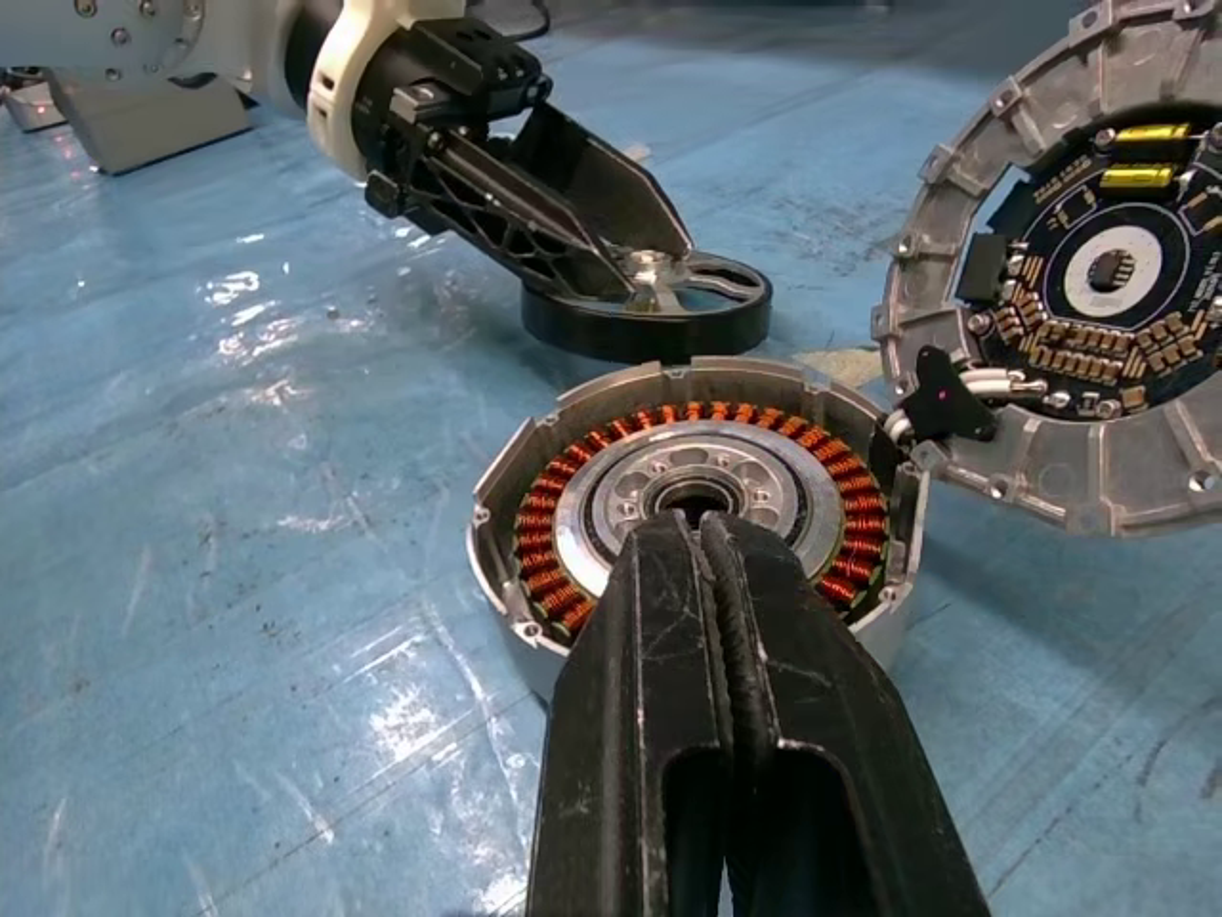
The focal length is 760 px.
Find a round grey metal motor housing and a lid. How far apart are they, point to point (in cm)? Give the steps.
Round grey metal motor housing: at (736, 381), depth ≈ 18.2 cm
Lid: at (1066, 314), depth ≈ 13.6 cm
Gap across the image ≈ 5.2 cm
Depth gap = 18.2 - 13.6 = 4.6 cm
Straight-line distance = √(gap across the image² + depth gap²) = √(5.2² + 4.6²) = 6.9 cm
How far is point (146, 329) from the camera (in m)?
0.34
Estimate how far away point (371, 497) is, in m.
0.22
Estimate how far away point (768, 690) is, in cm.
6.4
